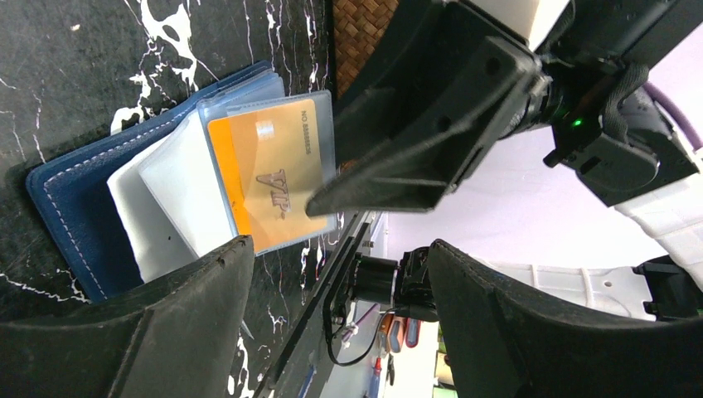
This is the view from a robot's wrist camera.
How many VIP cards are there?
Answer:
Just one
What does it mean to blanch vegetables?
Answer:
Boil briefly, then chill in ice water
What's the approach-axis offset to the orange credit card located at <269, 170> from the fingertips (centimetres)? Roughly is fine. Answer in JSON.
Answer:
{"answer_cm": 5}
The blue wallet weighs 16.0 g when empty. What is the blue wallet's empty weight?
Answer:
The blue wallet weighs 16.0 g when empty.
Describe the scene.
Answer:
A black robot gripper is over a dark tabletop with white veins, close to an open blue wallet with white stitching. The wallet holds white papers and an orange card in a clear sleeve. Another robot arm and various items can be seen in the background.
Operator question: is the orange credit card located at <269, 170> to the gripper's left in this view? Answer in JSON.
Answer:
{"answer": true}
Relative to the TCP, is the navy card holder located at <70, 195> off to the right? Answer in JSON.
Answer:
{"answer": false}
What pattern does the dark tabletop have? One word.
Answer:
Marbled
